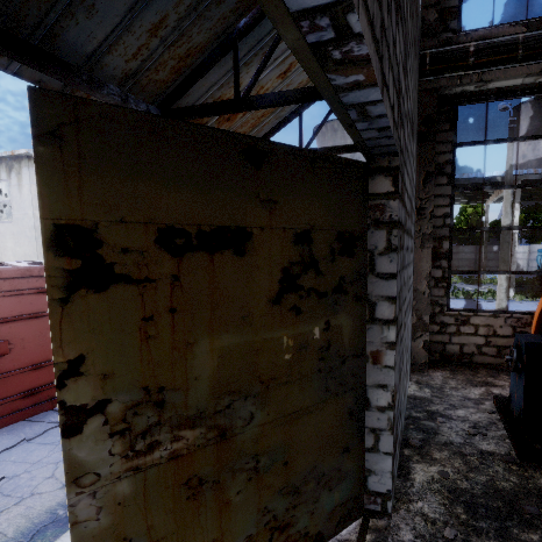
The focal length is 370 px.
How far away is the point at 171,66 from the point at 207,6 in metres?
0.47

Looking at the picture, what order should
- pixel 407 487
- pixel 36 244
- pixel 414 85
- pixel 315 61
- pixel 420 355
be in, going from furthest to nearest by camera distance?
pixel 36 244 → pixel 420 355 → pixel 414 85 → pixel 407 487 → pixel 315 61

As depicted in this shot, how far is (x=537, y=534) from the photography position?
3610mm

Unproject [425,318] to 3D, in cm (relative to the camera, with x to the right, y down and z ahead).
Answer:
(375, 116, 870)

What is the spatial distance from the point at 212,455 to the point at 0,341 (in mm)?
6577

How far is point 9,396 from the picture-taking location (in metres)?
7.51

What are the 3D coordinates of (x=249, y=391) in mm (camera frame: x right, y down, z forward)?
(-165, 985, 2972)

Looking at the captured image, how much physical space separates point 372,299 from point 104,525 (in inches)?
114

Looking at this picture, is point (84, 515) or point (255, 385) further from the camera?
point (255, 385)

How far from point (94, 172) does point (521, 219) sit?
2179 inches

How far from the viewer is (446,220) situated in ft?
30.0

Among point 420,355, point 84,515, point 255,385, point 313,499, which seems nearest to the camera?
point 84,515

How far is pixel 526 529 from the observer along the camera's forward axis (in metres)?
3.69

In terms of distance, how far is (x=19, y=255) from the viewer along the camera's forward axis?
64.2 ft

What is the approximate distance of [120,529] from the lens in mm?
2391

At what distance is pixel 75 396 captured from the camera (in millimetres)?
2230

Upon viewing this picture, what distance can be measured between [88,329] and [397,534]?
3.71m

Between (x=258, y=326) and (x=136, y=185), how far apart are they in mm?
1355

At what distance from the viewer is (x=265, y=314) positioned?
3048mm

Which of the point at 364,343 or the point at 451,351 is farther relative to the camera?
the point at 451,351

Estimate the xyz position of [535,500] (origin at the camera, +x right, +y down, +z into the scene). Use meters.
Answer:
(3.20, 2.78, 4.08)

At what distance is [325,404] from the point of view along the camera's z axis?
3.51m

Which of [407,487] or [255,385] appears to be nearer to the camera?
[255,385]
